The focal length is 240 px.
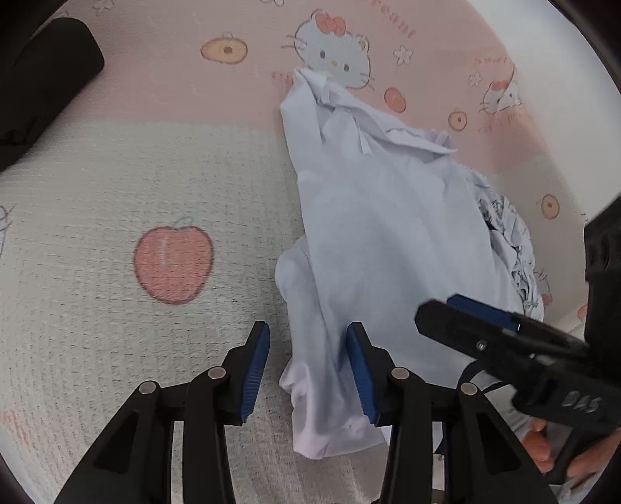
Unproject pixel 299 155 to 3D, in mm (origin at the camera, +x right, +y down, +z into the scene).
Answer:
(-7, -105, 221)

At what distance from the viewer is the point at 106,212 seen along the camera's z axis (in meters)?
0.142

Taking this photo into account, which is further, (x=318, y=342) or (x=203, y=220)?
(x=203, y=220)

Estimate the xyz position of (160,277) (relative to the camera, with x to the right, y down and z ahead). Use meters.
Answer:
(-0.100, 0.011, 0.143)

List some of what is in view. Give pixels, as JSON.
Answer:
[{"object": "pale blue shirt", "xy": [388, 240]}]

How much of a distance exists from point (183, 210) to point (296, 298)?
11.3cm

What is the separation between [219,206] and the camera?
182 millimetres

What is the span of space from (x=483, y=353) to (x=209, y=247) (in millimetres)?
181

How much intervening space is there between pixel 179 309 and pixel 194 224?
0.214 feet

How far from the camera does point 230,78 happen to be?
22.8 cm

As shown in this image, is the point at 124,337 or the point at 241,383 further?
the point at 124,337

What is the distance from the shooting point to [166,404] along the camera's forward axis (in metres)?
0.066

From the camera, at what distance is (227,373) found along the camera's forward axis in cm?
8.0

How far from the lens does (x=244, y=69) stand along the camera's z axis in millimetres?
235

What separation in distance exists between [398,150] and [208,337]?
1.077 feet

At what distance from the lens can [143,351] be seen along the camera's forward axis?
12.0cm

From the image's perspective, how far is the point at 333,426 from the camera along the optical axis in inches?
4.29

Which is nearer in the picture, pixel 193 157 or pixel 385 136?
pixel 193 157
